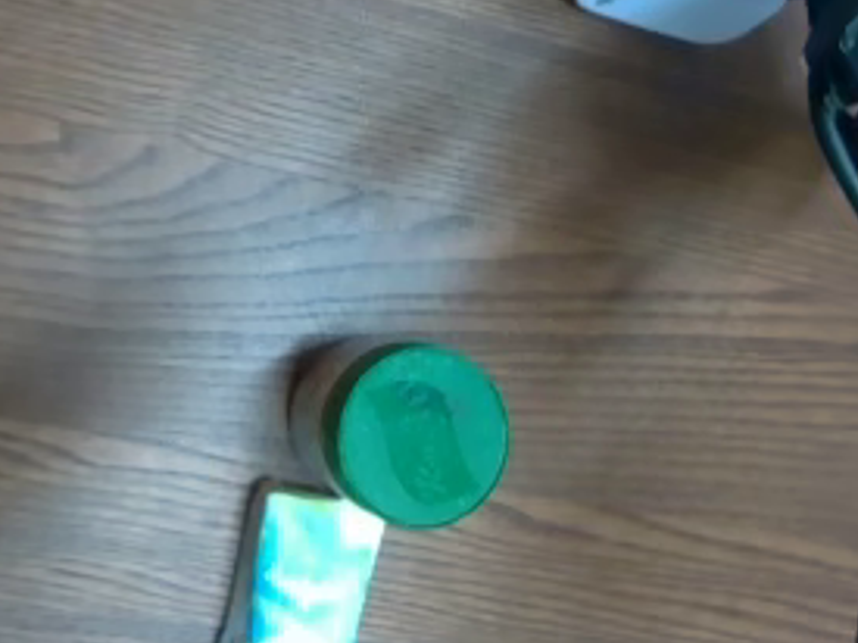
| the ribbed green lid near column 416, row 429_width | 7 cm |
